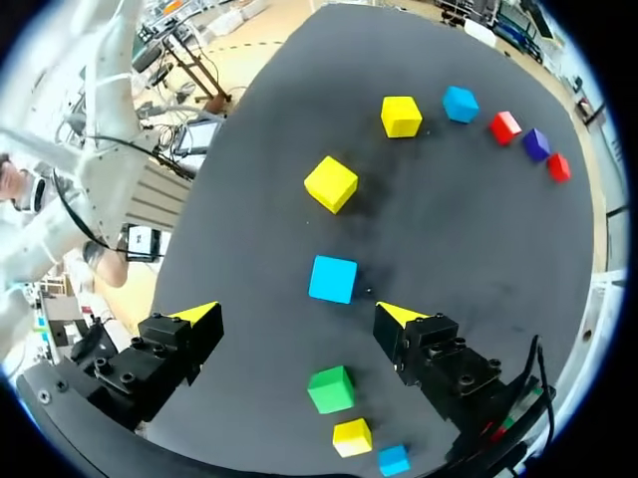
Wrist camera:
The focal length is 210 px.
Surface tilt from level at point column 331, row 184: 1 deg
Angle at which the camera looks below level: 79 deg
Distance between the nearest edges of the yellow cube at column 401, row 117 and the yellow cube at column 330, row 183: 7 centimetres
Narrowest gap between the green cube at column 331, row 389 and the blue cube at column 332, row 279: 6 centimetres
